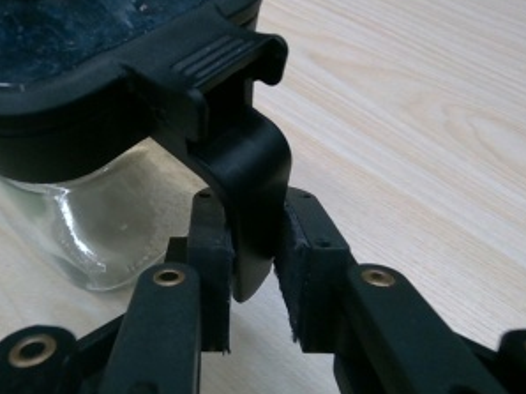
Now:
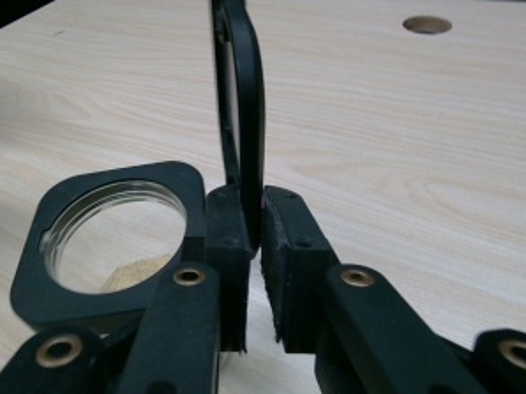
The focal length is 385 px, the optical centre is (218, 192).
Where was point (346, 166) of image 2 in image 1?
[376, 70]
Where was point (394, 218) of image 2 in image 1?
[419, 144]
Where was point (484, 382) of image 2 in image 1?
on the gripper
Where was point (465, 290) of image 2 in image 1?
[485, 251]
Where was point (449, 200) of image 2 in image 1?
[493, 141]
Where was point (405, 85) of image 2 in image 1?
[474, 0]
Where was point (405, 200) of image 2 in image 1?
[438, 127]
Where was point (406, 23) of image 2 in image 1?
out of view
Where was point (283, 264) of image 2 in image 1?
on the gripper
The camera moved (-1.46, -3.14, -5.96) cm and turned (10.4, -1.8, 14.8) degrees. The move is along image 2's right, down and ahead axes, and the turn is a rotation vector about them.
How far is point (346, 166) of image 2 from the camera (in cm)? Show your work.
Match in image 1: (376, 70)
Lens distortion: small
With the camera's turn undone = (376, 70) rotated by (-10.4, 1.8, -14.8) degrees = (356, 106)
Parallax in y = 106 - 166 = -60 px
Pixels from centre = 106 - 192 = -86 px
Depth = (focal length × move down - pixels from centre × move ahead) / parallax = (385 × (-3.14) - (-86) × (-5.96)) / (-60) = (-1208.9 - 512.56) / (-60) = -1721.46 / (-60) = 28.7 cm
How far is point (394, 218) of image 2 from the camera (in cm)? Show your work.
Match in image 1: (419, 144)
Lens distortion: small
With the camera's turn undone = (419, 144) rotated by (-10.4, 1.8, -14.8) degrees = (421, 162)
Parallax in y = 162 - 218 = -56 px
Pixels from centre = 162 - 192 = -30 px
Depth = (focal length × move down - pixels from centre × move ahead) / parallax = (385 × (-3.14) - (-30) × (-5.96)) / (-56) = (-1208.9 - 178.8) / (-56) = -1387.7 / (-56) = 24.8 cm
